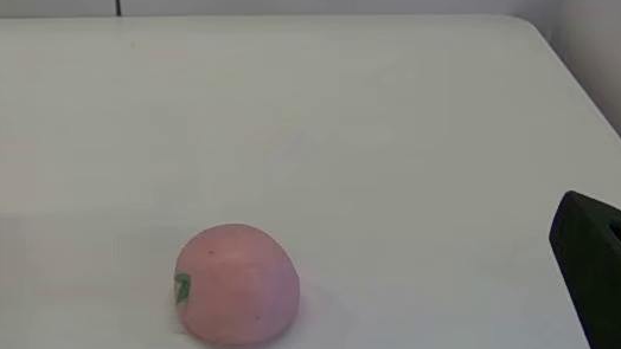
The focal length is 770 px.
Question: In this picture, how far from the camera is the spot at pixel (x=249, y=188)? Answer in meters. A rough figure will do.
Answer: Close to 0.49 m.

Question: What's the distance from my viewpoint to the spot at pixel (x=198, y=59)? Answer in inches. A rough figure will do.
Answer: About 25 in.

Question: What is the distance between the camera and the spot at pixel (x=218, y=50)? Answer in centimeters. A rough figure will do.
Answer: Somewhere near 66 cm.

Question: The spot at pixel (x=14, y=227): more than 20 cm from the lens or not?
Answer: yes

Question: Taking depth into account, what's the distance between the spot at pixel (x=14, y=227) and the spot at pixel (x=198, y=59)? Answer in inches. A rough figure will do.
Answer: roughly 10 in

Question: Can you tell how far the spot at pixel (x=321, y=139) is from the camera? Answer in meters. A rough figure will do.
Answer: The camera is 0.55 m from the spot at pixel (x=321, y=139).

